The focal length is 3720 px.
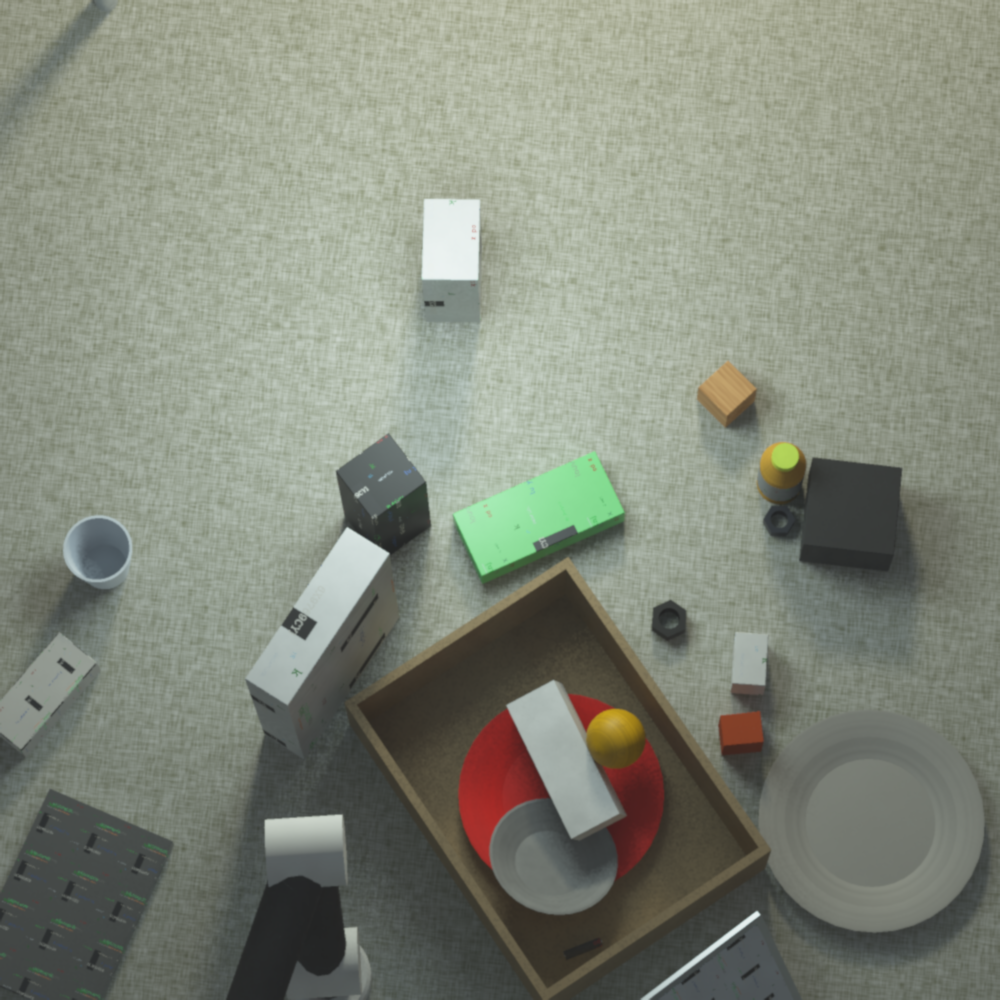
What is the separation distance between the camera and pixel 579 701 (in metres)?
4.229

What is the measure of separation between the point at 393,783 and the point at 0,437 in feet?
2.070

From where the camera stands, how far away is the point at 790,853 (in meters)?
4.189

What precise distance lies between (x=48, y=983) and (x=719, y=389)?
3.348ft

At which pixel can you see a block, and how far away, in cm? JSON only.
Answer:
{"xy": [566, 760], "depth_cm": 416.1}

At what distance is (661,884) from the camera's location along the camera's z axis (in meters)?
4.190

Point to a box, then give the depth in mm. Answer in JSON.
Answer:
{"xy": [749, 663], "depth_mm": 4209}

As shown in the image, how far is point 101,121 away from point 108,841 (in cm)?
87.6

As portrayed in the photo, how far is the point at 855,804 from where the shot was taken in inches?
165.78

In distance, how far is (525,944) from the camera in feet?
13.694

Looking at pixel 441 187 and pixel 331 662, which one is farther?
pixel 441 187

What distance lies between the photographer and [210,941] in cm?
418.2

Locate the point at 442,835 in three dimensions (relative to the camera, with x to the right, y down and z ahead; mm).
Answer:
(-63, 369, 4089)

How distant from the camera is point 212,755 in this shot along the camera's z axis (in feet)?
13.906

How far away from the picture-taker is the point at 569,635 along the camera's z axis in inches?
168.03

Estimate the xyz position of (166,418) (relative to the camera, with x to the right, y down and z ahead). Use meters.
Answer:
(-0.390, -0.095, 4.346)

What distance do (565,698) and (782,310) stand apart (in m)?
0.548

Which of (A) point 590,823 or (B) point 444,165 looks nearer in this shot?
(A) point 590,823
